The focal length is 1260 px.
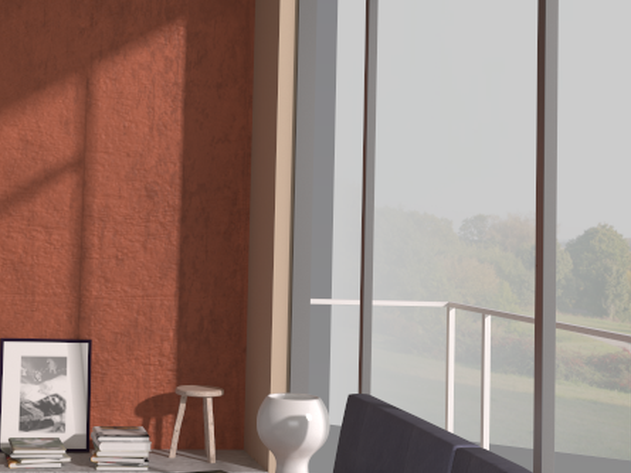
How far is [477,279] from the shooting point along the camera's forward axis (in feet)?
76.3

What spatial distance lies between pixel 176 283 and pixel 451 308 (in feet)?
4.56

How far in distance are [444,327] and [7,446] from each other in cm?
1776

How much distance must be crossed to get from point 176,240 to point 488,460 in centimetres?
393

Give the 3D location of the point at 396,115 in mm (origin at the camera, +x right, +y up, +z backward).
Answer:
(1508, 2285, -23875)

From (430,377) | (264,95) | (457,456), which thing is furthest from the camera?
(430,377)

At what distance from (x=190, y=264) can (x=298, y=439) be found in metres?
2.76

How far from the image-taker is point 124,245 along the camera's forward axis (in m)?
6.41

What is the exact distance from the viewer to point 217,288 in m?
6.54

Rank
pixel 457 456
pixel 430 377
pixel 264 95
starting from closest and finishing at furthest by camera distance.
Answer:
1. pixel 457 456
2. pixel 264 95
3. pixel 430 377

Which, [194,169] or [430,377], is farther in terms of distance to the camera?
[430,377]

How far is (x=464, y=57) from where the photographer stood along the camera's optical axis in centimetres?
2333

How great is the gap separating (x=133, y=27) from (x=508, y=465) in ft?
13.9

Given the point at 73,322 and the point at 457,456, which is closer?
the point at 457,456

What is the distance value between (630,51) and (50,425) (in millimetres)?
17700

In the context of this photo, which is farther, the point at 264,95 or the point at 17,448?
the point at 264,95

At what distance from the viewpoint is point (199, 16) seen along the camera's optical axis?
6488 mm

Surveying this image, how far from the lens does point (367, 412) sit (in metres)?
3.49

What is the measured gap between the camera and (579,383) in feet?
73.8

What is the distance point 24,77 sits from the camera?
6.26 meters

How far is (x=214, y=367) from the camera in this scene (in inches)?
257

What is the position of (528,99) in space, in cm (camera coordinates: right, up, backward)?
(376, 245, -2284)

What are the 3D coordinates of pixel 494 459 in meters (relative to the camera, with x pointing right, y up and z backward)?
(0.37, -0.46, -2.74)
